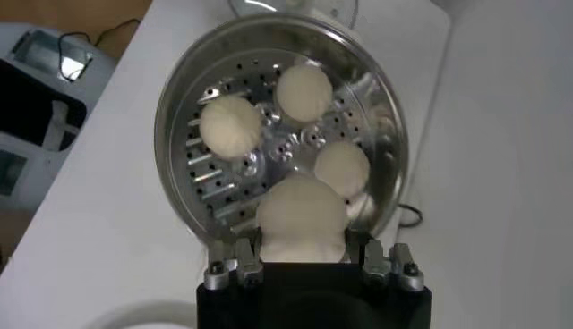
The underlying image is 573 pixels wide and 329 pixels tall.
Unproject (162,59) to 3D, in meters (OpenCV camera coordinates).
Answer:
(-0.226, -0.189, 0.518)

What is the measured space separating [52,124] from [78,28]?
1.949 ft

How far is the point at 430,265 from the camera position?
486 millimetres

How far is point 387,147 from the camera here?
0.390 meters

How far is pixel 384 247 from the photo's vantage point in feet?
1.873

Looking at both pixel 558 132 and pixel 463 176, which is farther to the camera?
pixel 463 176

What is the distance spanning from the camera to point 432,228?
1.685 feet

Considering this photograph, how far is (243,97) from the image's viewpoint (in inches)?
15.43

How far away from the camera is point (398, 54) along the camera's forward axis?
2.127ft

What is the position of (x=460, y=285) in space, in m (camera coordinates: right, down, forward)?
(0.244, 0.171, 0.415)

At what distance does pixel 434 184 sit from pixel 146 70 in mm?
565

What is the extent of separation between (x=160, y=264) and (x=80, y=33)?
3.958ft

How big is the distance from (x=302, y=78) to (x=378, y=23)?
37.3cm

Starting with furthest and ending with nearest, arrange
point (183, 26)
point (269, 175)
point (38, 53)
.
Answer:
1. point (38, 53)
2. point (183, 26)
3. point (269, 175)

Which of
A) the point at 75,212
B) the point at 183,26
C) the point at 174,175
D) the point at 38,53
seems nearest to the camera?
the point at 174,175

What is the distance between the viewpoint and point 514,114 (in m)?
0.446

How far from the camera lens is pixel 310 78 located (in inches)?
15.13

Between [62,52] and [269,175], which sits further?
[62,52]

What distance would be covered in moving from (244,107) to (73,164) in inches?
12.50

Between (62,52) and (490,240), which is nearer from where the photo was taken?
(490,240)

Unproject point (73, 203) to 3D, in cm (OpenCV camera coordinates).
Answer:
(-33.6, 5.9, 45.2)

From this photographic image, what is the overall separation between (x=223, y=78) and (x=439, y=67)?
1.740 ft

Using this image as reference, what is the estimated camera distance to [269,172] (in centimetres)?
39.0
